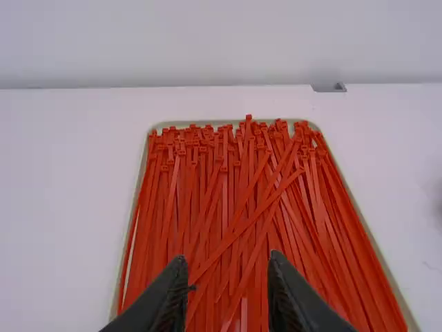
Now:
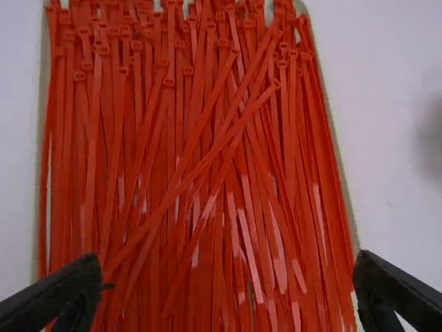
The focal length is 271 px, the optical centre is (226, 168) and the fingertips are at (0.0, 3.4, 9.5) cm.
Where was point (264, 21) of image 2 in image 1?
[288, 135]
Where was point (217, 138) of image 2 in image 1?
[259, 205]
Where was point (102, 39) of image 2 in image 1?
[181, 147]
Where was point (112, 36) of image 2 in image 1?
[188, 145]
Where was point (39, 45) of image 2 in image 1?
[141, 155]
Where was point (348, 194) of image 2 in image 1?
[375, 243]
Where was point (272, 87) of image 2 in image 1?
[299, 171]
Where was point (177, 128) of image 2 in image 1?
[229, 199]
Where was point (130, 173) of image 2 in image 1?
[194, 228]
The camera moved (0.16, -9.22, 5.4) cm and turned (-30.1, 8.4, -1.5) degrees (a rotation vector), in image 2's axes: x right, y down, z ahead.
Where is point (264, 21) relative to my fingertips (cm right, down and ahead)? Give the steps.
In image 1: (288, 135)
Lens distortion: small
Corrected for the turn = (288, 135) rotated by (30.1, -8.4, 1.5) degrees = (259, -32)
Parallax in y = -32 - 21 = -53 px
Pixels from centre = -32 - 168 = -200 px
Depth = (focal length · move down - pixels from centre · move ahead) / parallax = (271 · (-9.22) - (-200) · 5.4) / (-53) = (-2498.62 - (-1080)) / (-53) = -1418.62 / (-53) = 26.8 cm
Right of the camera ≈ 3.7 cm
Down from the camera ≈ -14.7 cm
From the fingertips = (right, down, depth) - fingertips = (3.7, -14.7, 26.8) - (0.0, 3.4, 9.5) = (3.7, -18.1, 17.3) cm
If I closed now, would that point be between the fingertips? no
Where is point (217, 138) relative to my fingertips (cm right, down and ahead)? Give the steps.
In image 1: (259, 205)
Lens distortion: small
Corrected for the turn = (259, 205) rotated by (30.1, -8.4, 1.5) degrees = (220, 57)
Parallax in y = 57 - 138 = -81 px
Pixels from centre = 57 - 168 = -111 px
Depth = (focal length · move down - pixels from centre · move ahead) / parallax = (271 · (-9.22) - (-111) · 5.4) / (-81) = (-2498.62 - (-599.4)) / (-81) = -1899.22 / (-81) = 23.4 cm
Right of the camera = (x - centre x) · depth / focal length = (217 - 226) · 23.4 / 271 = -0.8 cm
Down from the camera = (y - centre y) · depth / focal length = (138 - 168) · 23.4 / 271 = -2.6 cm
From the fingertips = (right, down, depth) - fingertips = (-0.8, -2.6, 23.4) - (0.0, 3.4, 9.5) = (-0.8, -6.0, 13.9) cm
If I closed now, would that point be between the fingertips? no
